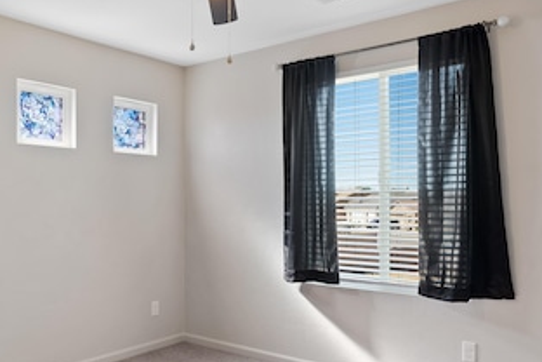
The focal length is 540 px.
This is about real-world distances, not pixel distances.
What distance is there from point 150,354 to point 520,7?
3.73m

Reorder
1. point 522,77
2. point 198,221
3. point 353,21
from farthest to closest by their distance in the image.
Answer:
point 198,221 > point 353,21 > point 522,77

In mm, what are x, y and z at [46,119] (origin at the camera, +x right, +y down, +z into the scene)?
(-1691, -460, 3960)

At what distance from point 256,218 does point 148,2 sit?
1.90 metres

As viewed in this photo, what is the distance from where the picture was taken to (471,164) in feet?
10.8

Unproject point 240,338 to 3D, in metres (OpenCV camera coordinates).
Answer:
(-0.26, 1.35, 4.52)

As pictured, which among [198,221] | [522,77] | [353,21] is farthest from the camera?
[198,221]

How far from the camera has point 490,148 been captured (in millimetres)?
3258

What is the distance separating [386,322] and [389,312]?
0.26 feet

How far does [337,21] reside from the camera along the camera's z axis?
3872 millimetres

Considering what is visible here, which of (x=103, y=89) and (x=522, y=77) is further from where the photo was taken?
(x=103, y=89)

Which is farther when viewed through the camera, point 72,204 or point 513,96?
point 72,204

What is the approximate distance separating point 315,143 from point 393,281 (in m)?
1.14

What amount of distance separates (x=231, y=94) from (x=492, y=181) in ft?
7.56

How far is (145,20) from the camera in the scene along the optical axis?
12.2 feet

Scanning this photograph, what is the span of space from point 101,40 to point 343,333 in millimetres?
2916

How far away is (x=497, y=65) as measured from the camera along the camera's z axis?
3.32m

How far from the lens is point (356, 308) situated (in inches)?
152

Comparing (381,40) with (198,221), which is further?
(198,221)

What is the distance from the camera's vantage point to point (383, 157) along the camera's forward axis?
3.80 meters

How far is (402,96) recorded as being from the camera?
373 centimetres

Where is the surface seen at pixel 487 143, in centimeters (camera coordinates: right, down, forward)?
(129, -22, 327)

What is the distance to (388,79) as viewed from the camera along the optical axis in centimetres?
381
